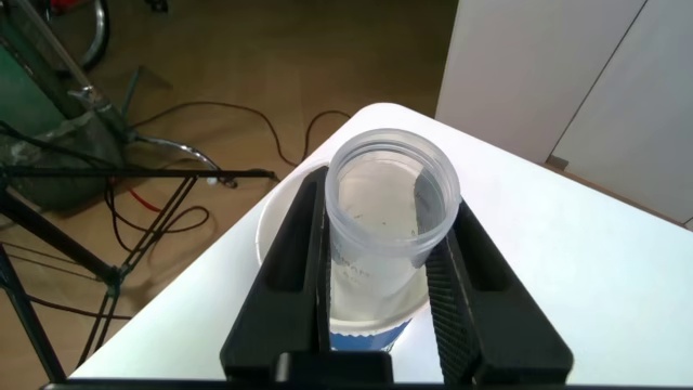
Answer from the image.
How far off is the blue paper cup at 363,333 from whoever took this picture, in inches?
4.9 inches
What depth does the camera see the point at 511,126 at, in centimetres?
105.8 centimetres
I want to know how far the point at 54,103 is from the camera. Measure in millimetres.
1116 millimetres
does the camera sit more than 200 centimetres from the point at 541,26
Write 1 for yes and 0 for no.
0
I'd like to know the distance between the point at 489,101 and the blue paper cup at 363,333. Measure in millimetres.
1008 millimetres
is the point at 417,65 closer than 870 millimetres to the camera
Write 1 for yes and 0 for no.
0
